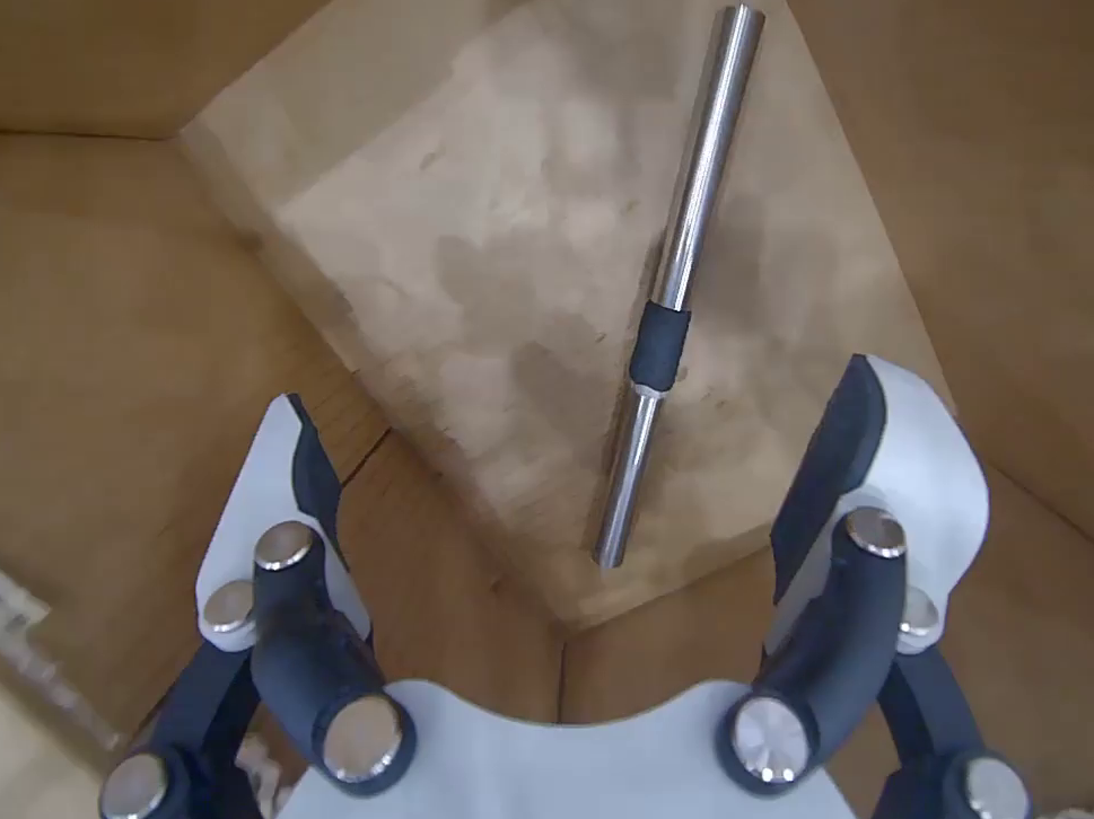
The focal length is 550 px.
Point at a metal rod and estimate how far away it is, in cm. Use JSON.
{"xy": [676, 290], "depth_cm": 21.2}
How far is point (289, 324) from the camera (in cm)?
21.9
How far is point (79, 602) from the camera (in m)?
0.11
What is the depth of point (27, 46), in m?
0.12
